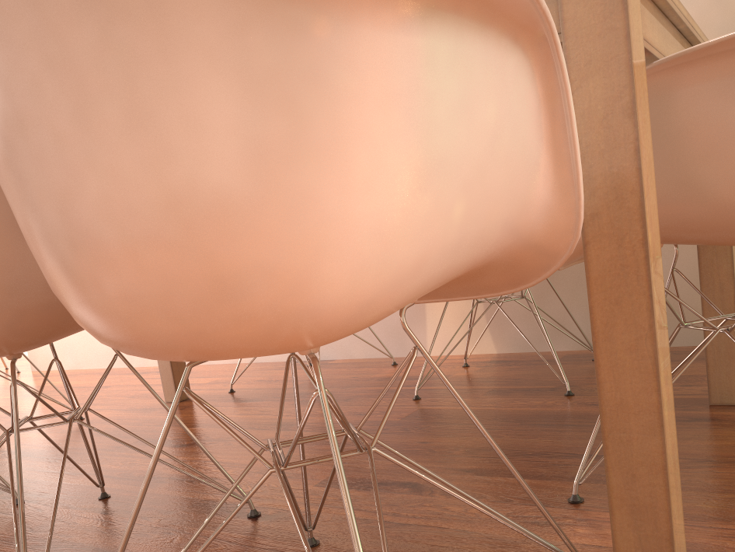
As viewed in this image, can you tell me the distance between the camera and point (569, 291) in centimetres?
259

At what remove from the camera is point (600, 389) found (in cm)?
85

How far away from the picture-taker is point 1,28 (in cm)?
56

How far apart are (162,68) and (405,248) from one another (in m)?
0.25

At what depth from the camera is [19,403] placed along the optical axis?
3.27 m

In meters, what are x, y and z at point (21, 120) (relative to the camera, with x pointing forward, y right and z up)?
(0.59, -0.29, 0.13)

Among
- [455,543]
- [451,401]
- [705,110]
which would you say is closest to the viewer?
[705,110]

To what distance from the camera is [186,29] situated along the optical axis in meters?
0.52

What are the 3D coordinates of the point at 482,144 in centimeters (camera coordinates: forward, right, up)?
(68, 11, 13)

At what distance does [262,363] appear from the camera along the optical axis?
3446mm

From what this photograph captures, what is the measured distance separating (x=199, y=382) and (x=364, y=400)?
45.1 inches

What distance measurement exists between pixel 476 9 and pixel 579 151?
0.23m

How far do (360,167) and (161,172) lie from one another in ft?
0.52

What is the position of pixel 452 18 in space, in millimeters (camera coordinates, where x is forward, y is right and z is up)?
(604, 72, 217)

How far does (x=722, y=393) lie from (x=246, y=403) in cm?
158

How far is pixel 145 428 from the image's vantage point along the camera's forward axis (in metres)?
2.31

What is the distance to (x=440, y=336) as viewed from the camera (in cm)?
291

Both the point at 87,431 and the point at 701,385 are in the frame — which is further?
the point at 87,431

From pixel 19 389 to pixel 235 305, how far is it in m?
3.72

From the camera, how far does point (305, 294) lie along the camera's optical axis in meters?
0.58

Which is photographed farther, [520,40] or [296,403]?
[296,403]

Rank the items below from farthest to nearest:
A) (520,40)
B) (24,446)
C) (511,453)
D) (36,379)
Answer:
(36,379), (24,446), (511,453), (520,40)

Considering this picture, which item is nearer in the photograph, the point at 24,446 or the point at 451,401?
the point at 451,401
